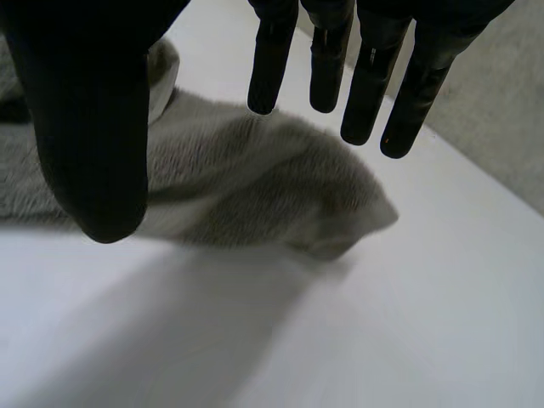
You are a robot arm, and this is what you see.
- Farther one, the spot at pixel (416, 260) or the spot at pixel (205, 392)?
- The spot at pixel (416, 260)
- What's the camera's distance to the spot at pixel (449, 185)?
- About 20.0 inches
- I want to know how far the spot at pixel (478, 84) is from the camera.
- About 23.9 inches
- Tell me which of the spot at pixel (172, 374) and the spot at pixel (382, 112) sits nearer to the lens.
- The spot at pixel (172, 374)
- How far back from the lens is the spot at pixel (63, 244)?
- About 7.6 inches
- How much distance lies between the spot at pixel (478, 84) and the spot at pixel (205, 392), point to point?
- About 26.7 inches
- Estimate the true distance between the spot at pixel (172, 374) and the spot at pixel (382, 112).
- About 22.1 inches
